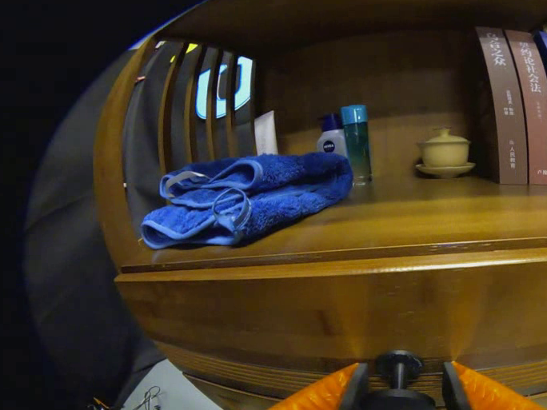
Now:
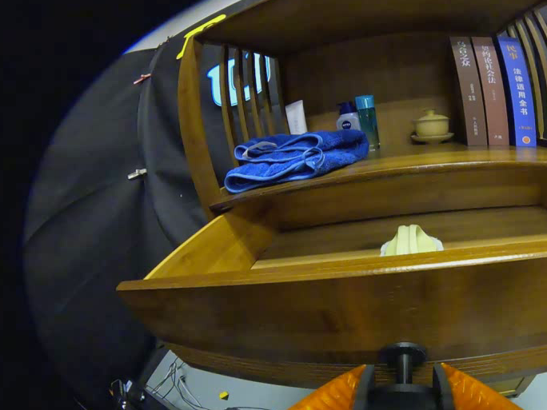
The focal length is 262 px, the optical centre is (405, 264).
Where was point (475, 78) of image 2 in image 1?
[513, 83]
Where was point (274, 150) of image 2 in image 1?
[202, 186]
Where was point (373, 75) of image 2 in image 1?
[371, 81]
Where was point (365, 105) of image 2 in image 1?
[353, 118]
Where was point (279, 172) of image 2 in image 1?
[193, 227]
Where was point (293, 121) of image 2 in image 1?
[261, 140]
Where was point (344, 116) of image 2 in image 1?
[326, 134]
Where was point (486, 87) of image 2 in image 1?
[528, 97]
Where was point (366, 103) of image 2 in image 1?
[356, 116]
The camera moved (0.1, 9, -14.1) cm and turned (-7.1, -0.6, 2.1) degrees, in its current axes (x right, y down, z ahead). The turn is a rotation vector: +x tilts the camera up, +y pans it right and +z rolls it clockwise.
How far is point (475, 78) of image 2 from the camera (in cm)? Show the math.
In image 1: (513, 83)
Lens distortion: too large to triangulate
Depth by eye ≈ 32.2 cm
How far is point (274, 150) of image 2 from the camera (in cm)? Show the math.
In image 1: (202, 186)
Lens distortion: too large to triangulate
Depth by eye ≈ 30.5 cm
